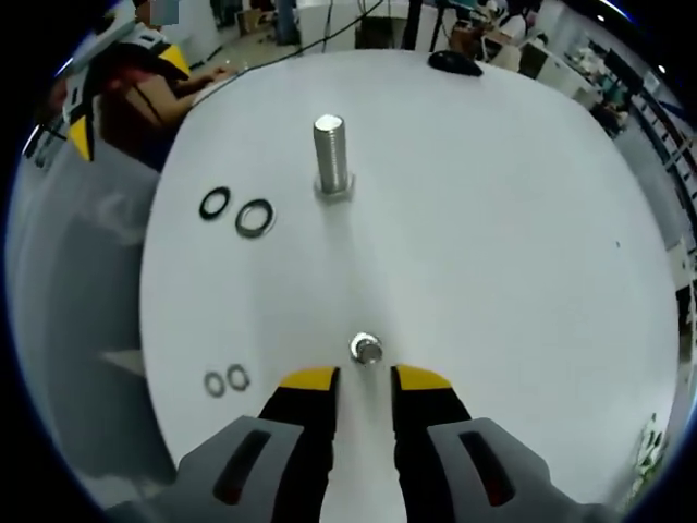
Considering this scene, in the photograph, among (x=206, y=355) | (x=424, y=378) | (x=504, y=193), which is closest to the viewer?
(x=424, y=378)

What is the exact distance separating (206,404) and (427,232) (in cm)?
21.4

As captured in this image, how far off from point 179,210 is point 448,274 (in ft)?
0.825

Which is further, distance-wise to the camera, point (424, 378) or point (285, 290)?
point (285, 290)

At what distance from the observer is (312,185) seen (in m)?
0.180

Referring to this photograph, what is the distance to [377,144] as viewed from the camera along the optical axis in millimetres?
196

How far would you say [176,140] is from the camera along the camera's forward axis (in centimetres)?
22.0

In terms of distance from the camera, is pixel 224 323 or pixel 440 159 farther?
pixel 440 159

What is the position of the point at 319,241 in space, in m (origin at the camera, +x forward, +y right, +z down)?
(0.164, -0.026, -0.018)

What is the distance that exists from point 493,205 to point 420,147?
88 mm

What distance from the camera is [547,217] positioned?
17.5 centimetres

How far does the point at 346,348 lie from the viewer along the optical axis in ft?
0.459

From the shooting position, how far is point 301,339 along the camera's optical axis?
14.1cm

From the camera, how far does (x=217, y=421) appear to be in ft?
0.389

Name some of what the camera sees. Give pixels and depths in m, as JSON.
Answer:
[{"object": "small bolt", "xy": [367, 349], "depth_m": 0.136}]

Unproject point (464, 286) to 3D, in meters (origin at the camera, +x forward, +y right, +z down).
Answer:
(0.152, 0.077, 0.014)

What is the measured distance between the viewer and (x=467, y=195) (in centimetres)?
17.8

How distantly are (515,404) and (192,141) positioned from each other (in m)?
0.443
